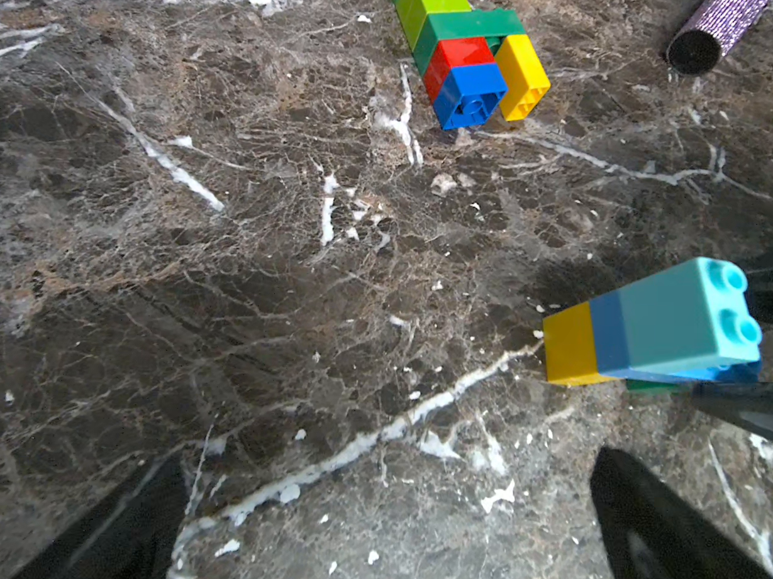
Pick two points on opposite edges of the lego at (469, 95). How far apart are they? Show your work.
Actual span ≈ 4.2 cm
Edges: (434, 101), (506, 90)
Span in pixels = √((506 − 434)² + (101 − 90)²) = 73 px
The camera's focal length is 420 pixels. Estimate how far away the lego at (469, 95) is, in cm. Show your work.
Distance = focal length × actual span / span in pixels = 420 × 4.2 / 73 = 24.2 cm
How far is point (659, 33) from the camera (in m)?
0.356
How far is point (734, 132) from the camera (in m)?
0.329
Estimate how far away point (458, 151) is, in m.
0.261
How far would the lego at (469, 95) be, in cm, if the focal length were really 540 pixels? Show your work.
Distance = focal length × actual span / span in pixels = 540 × 4.2 / 73 = 31.1 cm
